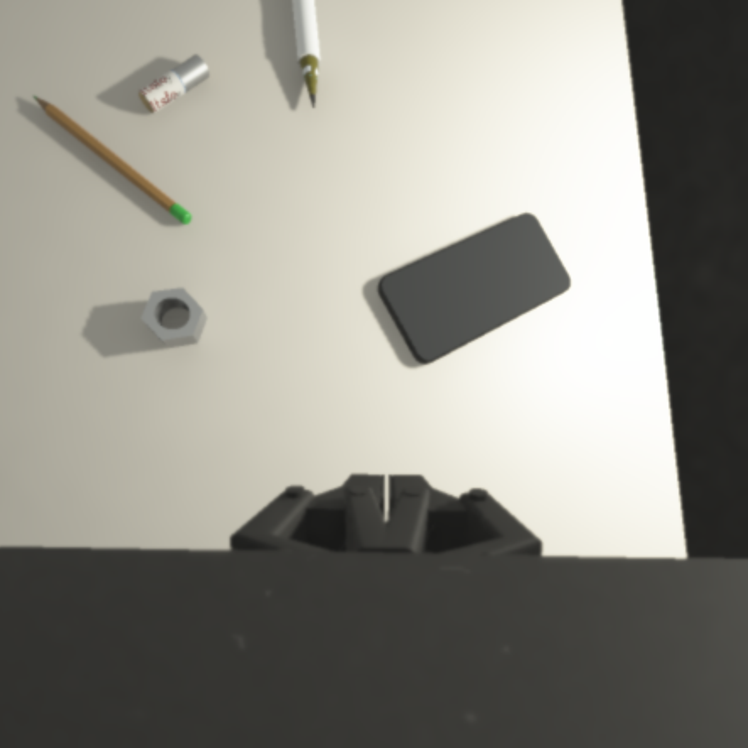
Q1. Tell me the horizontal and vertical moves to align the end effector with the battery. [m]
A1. left: 0.147 m and up: 0.201 m

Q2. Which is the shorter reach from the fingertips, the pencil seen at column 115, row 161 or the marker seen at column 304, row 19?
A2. the pencil

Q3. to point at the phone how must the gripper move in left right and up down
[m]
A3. right: 0.064 m and up: 0.067 m

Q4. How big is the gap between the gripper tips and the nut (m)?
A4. 0.239 m

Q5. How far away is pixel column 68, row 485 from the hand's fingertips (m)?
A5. 0.243 m

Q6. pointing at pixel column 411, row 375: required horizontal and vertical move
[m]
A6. right: 0.017 m and up: 0.004 m

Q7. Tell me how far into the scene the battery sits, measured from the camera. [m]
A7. 0.310 m

